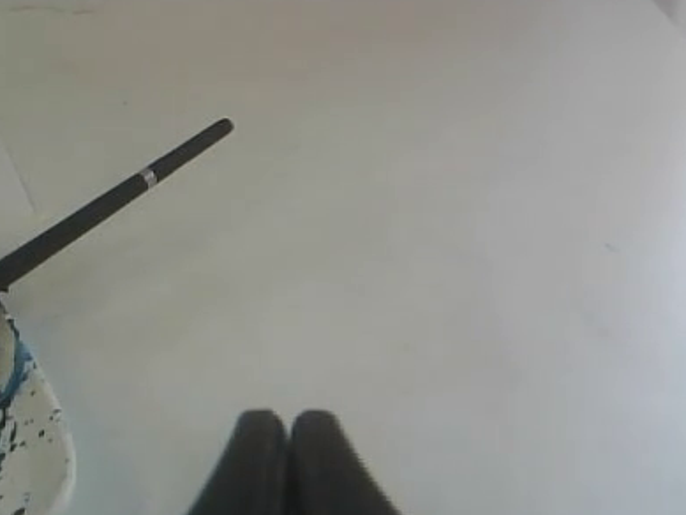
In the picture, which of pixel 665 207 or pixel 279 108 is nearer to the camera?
pixel 665 207

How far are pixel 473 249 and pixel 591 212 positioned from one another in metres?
0.072

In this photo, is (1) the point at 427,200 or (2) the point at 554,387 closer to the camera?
(2) the point at 554,387

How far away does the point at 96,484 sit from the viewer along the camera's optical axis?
0.308 metres

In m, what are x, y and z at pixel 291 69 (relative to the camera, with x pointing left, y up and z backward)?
(0.035, 0.129, -0.593)

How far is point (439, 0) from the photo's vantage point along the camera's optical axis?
0.703 m

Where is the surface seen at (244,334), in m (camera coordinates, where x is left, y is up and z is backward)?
(0.043, -0.033, -0.374)

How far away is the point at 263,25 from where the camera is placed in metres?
0.658

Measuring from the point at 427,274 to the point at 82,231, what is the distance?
0.163 m

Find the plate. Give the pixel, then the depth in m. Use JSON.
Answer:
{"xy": [48, 470], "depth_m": 0.287}

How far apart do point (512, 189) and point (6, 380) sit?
276mm

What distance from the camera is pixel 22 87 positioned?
1.843ft

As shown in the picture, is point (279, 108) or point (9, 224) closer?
point (9, 224)

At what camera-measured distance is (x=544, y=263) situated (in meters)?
0.422

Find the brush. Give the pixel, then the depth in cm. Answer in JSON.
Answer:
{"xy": [62, 240], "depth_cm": 38.8}

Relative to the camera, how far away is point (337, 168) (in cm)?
48.7

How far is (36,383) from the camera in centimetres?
31.7

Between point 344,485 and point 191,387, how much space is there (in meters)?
0.262

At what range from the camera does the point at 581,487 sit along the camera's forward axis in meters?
0.316
